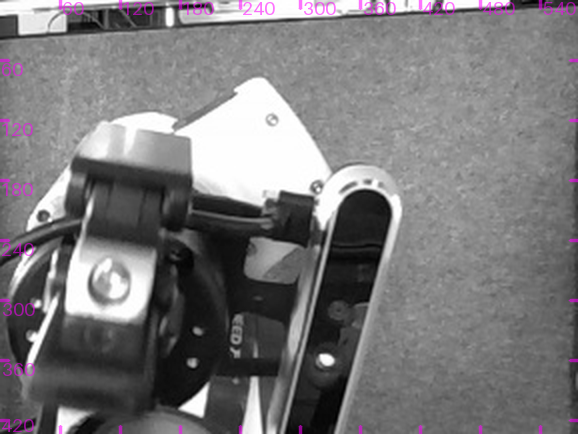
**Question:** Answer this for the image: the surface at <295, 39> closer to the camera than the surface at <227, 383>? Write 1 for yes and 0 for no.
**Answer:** 0

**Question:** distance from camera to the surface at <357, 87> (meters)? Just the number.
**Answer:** 1.46

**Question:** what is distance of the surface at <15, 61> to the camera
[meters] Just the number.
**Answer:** 1.52

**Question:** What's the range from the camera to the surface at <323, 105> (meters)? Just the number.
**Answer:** 1.47

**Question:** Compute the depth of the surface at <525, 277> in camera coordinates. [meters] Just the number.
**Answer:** 1.42

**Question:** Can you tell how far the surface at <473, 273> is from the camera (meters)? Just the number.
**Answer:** 1.43

